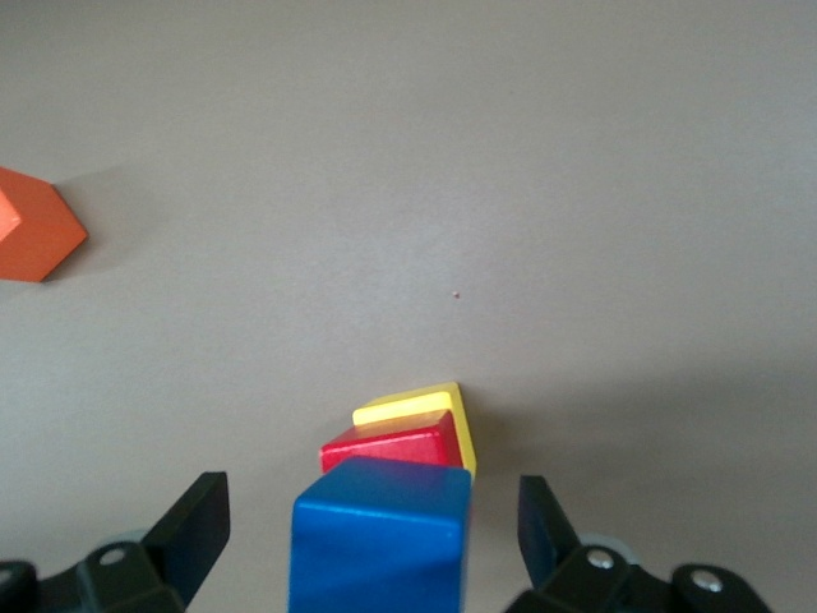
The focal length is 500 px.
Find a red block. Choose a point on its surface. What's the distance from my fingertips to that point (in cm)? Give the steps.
Where the fingertips would meet: at (379, 488), depth ≈ 16.4 cm
Red block: at (424, 437), depth ≈ 19.4 cm
Ahead = object depth - fingertip depth = 19.4 - 16.4 = 3.0 cm
Right of the fingertips ≈ 1.6 cm
Down from the fingertips ≈ -0.9 cm
Straight-line distance = sqrt(ahead^2 + right^2 + down^2) = sqrt(3.0^2 + 1.6^2 + (-0.9)^2) = 3.5 cm
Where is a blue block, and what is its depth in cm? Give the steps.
Location: (378, 524)
Opposite edges: (292, 533), (466, 539)
Size in the image = sqrt((466 - 292)^2 + (539 - 533)^2) = 174 px
Physical size ≈ 4.9 cm
Depth = focal length * physical size / size in the image = 500 * 4.9 / 174 = 14.1 cm
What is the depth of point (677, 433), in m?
0.259
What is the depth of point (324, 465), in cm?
20.5
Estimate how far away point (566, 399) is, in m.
0.270
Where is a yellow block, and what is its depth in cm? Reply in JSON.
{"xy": [441, 396], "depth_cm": 24.9}
